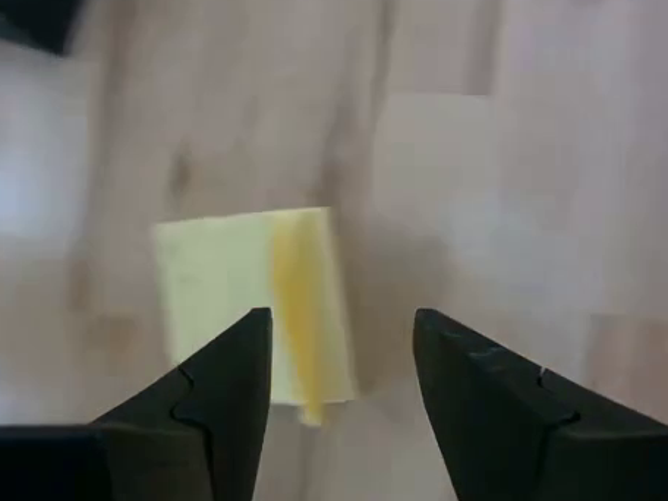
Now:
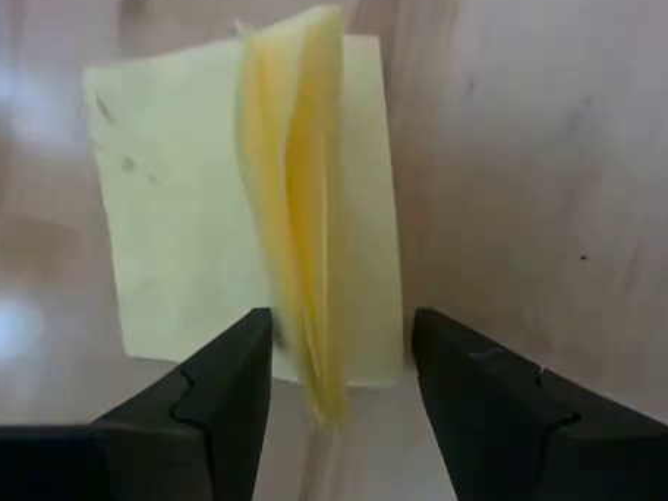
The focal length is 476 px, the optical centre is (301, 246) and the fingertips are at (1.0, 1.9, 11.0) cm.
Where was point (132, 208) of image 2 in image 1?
[187, 306]
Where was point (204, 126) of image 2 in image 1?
[235, 257]
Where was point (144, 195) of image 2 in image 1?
[196, 297]
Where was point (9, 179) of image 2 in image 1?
[94, 289]
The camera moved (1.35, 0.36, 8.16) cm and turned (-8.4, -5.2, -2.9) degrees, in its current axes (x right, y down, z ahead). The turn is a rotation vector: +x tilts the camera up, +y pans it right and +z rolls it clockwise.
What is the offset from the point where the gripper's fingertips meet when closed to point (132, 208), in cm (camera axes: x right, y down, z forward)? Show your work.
Match in image 1: (187, 306)
Lens distortion: small
With the camera's turn undone = (187, 306) rotated by (8.4, 5.2, 2.9) degrees = (231, 231)
Disparity in x = 231 − 132 = 99 px
Pixels from centre = 231 − 301 = -70 px
Depth = (focal length × move right − pixels from centre × move ahead) / disparity = (476 × 1.35 − (-70) × 8.16) / 99 = (642.6 − (-571.2)) / 99 = 1213.8 / 99 = 12.3 cm
Right of the camera = (x − centre x) × depth / focal length = (132 − 301) × 12.3 / 476 = -4.4 cm
Down from the camera = (y − centre y) × depth / focal length = (208 − 246) × 12.3 / 476 = -1.0 cm
From the fingertips = (right, down, depth) − fingertips = (-4.4, -1.0, 12.3) − (1.0, 1.9, 11.0) = (-5.4, -2.9, 1.3) cm
If I closed now, would that point be between the fingertips? no
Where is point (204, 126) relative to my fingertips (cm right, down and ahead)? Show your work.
Match in image 1: (235, 257)
Lens distortion: small
With the camera's turn undone = (235, 257) rotated by (8.4, 5.2, 2.9) degrees = (280, 185)
Disparity in x = 280 − 204 = 76 px
Pixels from centre = 280 − 301 = -21 px
Depth = (focal length × move right − pixels from centre × move ahead) / disparity = (476 × 1.35 − (-21) × 8.16) / 76 = (642.6 − (-171.36)) / 76 = 813.96 / 76 = 10.7 cm
Right of the camera = (x − centre x) × depth / focal length = (204 − 301) × 10.7 / 476 = -2.2 cm
Down from the camera = (y − centre y) × depth / focal length = (126 − 246) × 10.7 / 476 = -2.7 cm
From the fingertips = (right, down, depth) − fingertips = (-2.2, -2.7, 10.7) − (1.0, 1.9, 11.0) = (-3.2, -4.6, -0.3) cm
If I closed now, would that point be between the fingertips? no
